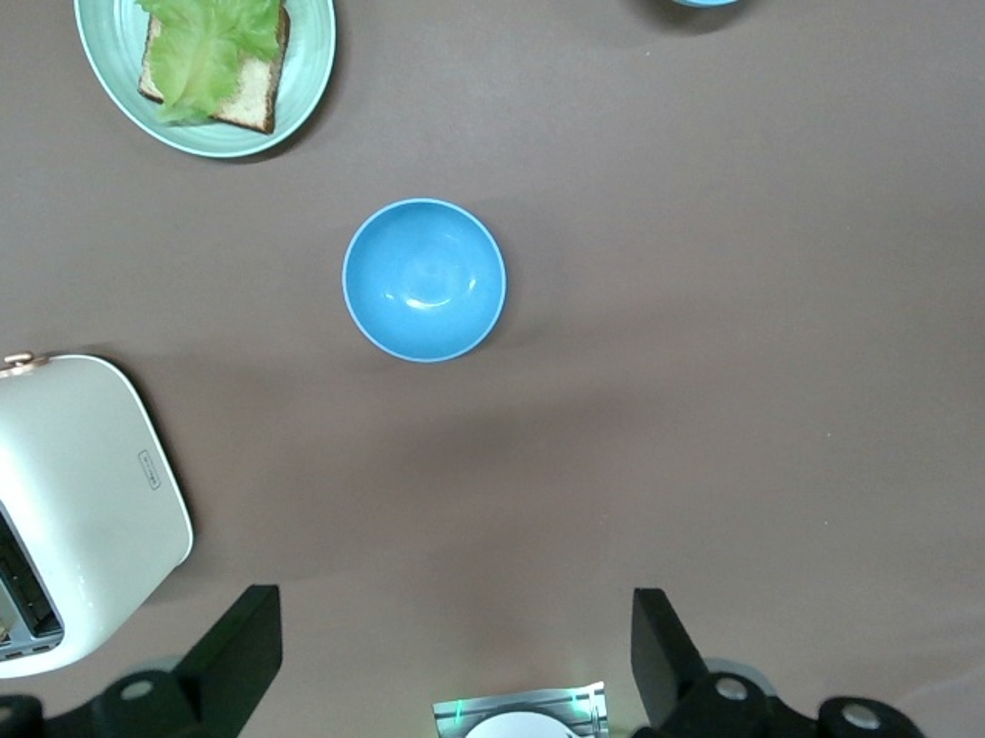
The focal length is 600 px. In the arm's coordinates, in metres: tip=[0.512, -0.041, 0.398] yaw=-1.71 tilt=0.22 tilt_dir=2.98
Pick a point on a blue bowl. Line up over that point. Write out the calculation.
Blue bowl: pixel (422, 269)
Going straight down, the gripper lands at: (485, 324)
Offset right in the picture ~ -0.055 m
Offset up in the picture ~ 0.042 m
Picture right, in the arm's axes = (cos(yaw), sin(yaw)) = (cos(-1.71), sin(-1.71)) = (-0.139, -0.990)
Picture up, in the arm's axes = (-sin(yaw), cos(yaw)) = (0.990, -0.139)
Move = offset right * picture right + offset up * picture up = -0.055 * (-0.139, -0.990) + 0.042 * (0.990, -0.139) = (0.049, 0.049) m
Target = tip + move = (0.512, -0.041) + (0.049, 0.049) = (0.561, 0.008) m
Length of the move = sqrt(0.049**2 + 0.049**2) = 0.069 m
Lined up before the move (within 0.02 m)? 0.069 >= 0.02, so no
